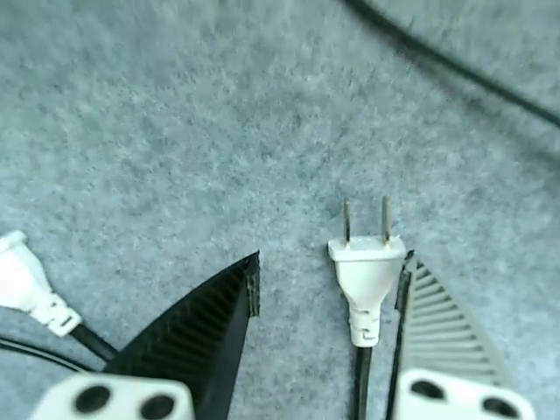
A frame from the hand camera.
Question: How far off is pixel (x=507, y=339) from pixel (x=65, y=307)? I need it in cm.
Answer: 16.1

Question: Next, the distance between pixel (x=323, y=319) and pixel (x=240, y=136). I need it in cm.
Answer: 7.3

Question: Is pixel (x=428, y=114) out past 6 centimetres from the camera?
Answer: Yes

Question: Is pixel (x=138, y=199) more than 30 centimetres from where the picture was taken?
Answer: No

Question: Depth estimate for pixel (x=518, y=189), please. I need it in cm.
Answer: 13.6

Question: From this vantage point, how far off is pixel (x=65, y=307)? I need it in cm.
Answer: 14.1

Question: What's the camera's distance to pixel (x=507, y=339)? I need it in cm.
Answer: 14.7

